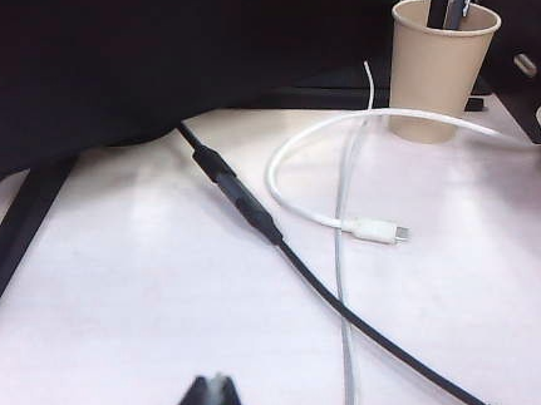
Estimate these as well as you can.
Compared to the spot at pixel [412, 158], how much farther from the lens is the spot at pixel [357, 78]?
About 0.084 m
Distance of the spot at pixel [101, 241] from the lens?
About 0.337 m
Which is the far one, the spot at pixel [20, 184] or the spot at pixel [78, 34]?
The spot at pixel [20, 184]
